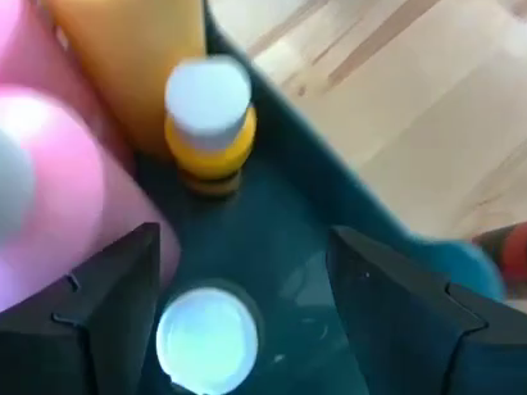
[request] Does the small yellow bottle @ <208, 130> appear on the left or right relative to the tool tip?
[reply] Left
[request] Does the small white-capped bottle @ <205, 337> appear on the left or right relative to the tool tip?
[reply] Left
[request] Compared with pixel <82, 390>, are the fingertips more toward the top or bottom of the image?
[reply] Top
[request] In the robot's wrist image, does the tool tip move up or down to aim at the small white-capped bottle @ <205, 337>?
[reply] Down
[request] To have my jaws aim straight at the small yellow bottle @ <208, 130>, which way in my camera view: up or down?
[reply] Up
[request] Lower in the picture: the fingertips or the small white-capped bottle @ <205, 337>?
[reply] The small white-capped bottle @ <205, 337>
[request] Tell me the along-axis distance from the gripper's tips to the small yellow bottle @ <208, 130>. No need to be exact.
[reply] 3 cm
